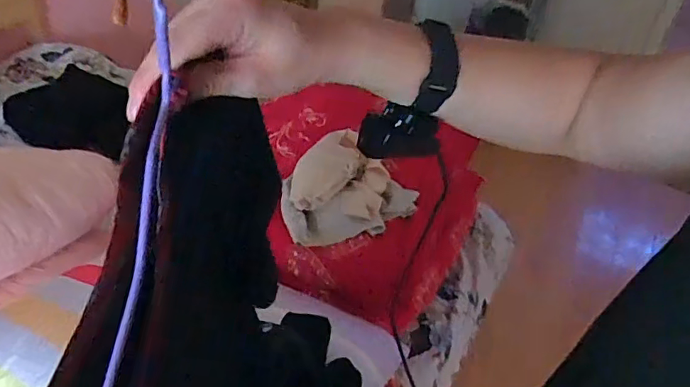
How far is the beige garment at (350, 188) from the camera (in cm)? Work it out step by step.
Edge pixels: (380, 160), (297, 244)
Actual span ≈ 24.4 cm
Span in the image = √((380 - 297)² + (244 - 160)²) = 118 px
Focal length ≈ 530 px
Depth = focal length × actual span / span in the image = 530 × 24.4 / 118 = 109.6 cm
